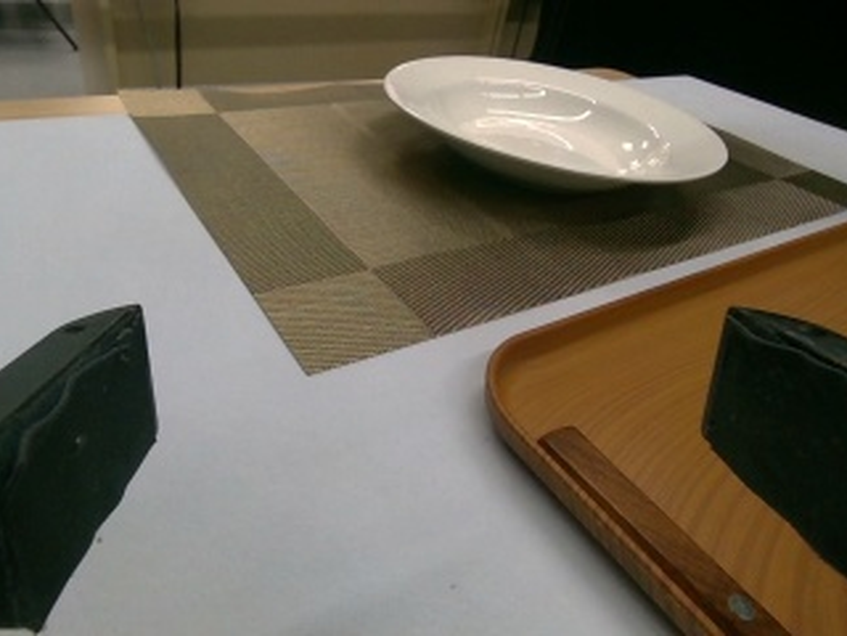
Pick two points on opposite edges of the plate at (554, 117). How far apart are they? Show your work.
Actual size: about 20.0 cm
Opposite edges: (387, 93), (727, 162)
Size in pixels = sqrt((727 - 387)^2 + (162 - 93)^2) = 347 px
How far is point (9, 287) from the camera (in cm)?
21.8
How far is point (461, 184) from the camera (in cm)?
34.3
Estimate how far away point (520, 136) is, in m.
0.403
